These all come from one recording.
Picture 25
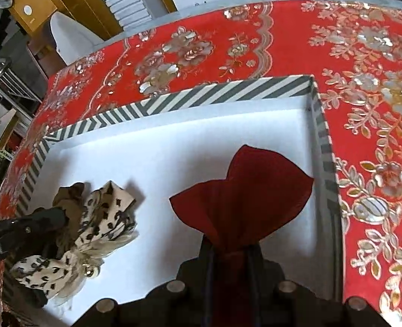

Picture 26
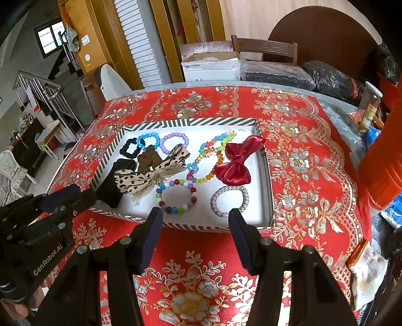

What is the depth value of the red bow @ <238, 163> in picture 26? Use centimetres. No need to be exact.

25 cm

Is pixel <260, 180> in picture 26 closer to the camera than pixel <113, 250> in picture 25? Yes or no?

No

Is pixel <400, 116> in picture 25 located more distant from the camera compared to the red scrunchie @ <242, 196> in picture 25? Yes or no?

Yes

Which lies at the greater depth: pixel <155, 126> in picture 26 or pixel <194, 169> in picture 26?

Pixel <155, 126> in picture 26

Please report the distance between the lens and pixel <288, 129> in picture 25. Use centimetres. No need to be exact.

17 cm

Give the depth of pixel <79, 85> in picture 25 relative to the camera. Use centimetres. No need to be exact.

41 cm

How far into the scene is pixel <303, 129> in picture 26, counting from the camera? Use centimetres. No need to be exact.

30 cm

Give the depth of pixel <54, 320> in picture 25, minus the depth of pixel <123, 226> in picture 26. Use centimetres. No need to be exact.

-8 cm

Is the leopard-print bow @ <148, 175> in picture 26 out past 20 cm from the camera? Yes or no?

Yes

